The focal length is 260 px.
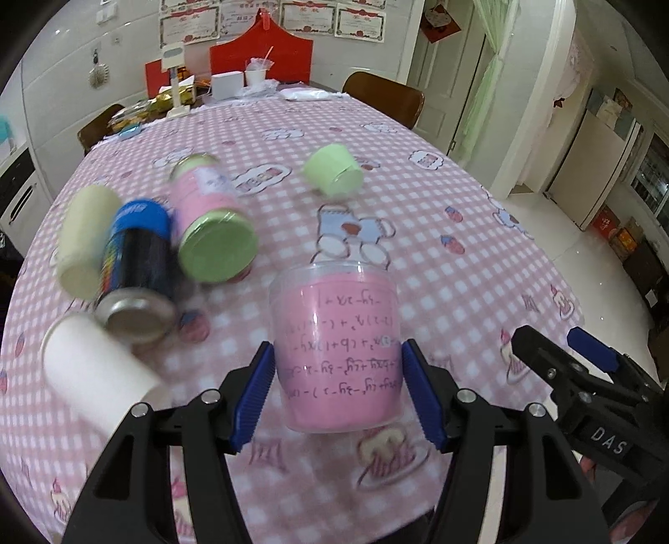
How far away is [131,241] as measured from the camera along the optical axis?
0.14 m

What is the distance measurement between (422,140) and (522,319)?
1.422 ft

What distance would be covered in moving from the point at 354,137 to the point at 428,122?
6.684 feet

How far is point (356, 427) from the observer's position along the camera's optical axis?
88mm

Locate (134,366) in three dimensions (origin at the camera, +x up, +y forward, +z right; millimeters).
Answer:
(-52, 113, -122)

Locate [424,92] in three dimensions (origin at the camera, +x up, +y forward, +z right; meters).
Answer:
(1.658, 1.734, 0.776)

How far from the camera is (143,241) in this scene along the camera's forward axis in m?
0.15

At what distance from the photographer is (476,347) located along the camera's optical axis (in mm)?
197

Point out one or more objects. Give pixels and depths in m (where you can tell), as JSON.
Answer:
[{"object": "blue can", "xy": [135, 268], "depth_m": 0.134}, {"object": "pink checked tablecloth", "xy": [439, 260], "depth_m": 0.257}, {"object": "green cup", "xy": [335, 170], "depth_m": 0.256}, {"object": "cream cup", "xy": [85, 241]}, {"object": "pink plastic cup", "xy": [337, 343], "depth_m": 0.097}, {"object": "white paper cup", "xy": [89, 373]}]

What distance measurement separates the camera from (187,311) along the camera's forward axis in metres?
0.19

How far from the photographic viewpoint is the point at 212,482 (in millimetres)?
40

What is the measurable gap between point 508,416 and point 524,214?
2.60 meters

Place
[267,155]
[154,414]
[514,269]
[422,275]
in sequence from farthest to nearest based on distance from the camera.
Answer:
[267,155], [514,269], [422,275], [154,414]

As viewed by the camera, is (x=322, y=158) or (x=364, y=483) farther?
(x=322, y=158)

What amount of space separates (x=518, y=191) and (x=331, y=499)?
3088 mm

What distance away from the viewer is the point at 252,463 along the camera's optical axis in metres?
0.13

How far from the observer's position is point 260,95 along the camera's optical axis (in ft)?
1.92

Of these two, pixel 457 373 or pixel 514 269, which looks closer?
pixel 457 373
